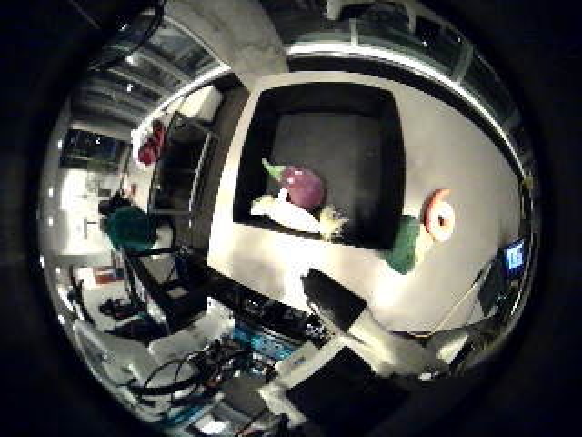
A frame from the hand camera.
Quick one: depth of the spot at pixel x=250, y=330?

40.5 cm, roughly.

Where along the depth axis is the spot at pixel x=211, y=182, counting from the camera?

It's roughly 141.1 cm from the lens.

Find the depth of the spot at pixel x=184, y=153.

Somewhere near 160.4 cm.

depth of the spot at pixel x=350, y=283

36.8 cm from the camera.

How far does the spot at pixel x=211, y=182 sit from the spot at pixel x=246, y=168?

Straight line: 132.1 cm.

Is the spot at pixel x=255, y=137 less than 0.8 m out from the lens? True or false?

True

